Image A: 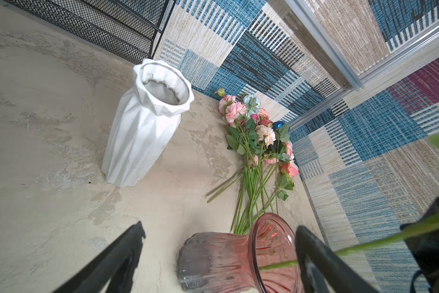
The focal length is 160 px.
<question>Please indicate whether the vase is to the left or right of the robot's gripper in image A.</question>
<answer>left</answer>
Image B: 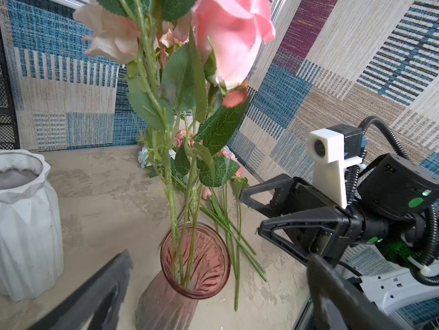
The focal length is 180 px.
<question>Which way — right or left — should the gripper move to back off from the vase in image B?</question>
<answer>right</answer>
